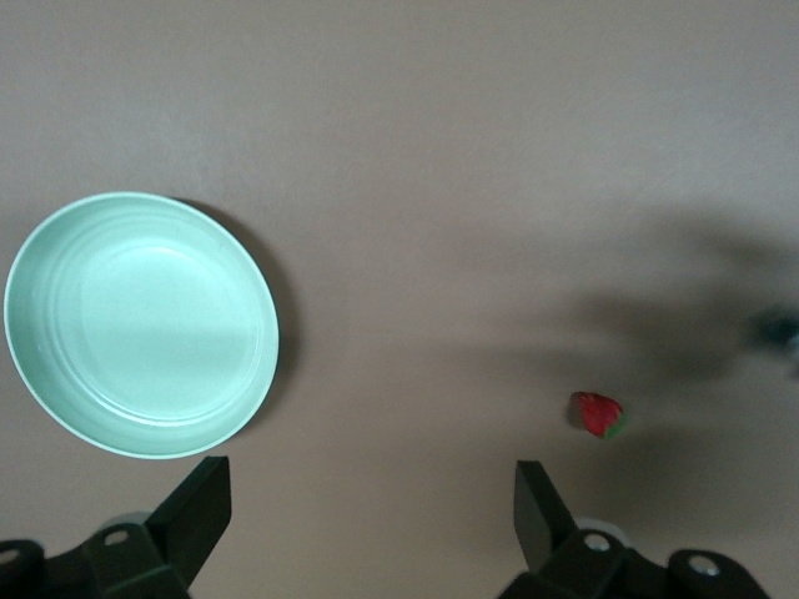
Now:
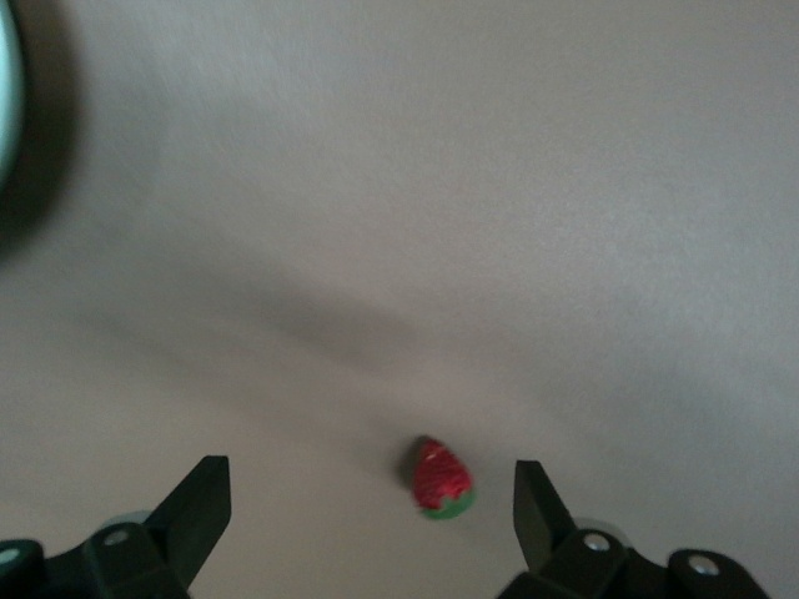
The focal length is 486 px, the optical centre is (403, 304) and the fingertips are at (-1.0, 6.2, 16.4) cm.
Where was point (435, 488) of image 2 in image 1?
[599, 419]
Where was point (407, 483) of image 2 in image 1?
[578, 425]
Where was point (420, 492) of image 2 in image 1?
[590, 427]
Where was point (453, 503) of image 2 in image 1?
[614, 424]
